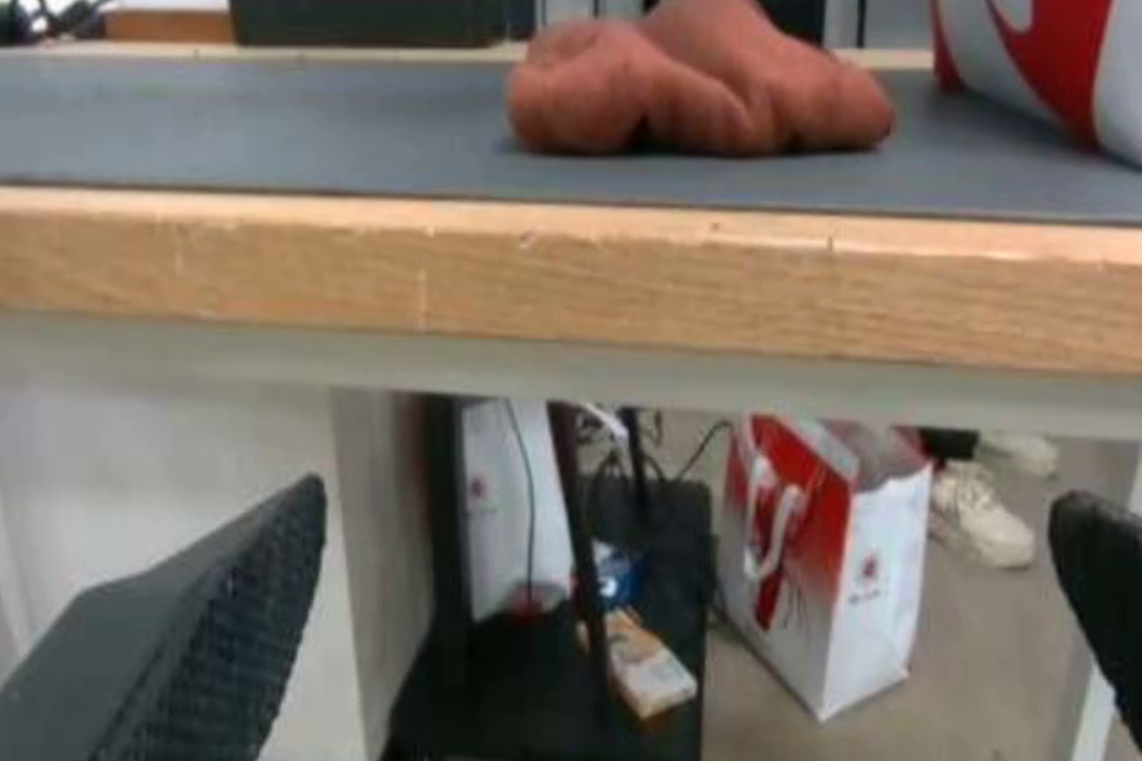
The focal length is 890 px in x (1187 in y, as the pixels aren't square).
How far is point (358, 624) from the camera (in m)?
1.14
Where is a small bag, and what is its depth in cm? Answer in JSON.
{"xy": [822, 548], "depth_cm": 133.1}
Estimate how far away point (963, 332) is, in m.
0.21
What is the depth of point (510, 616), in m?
1.42
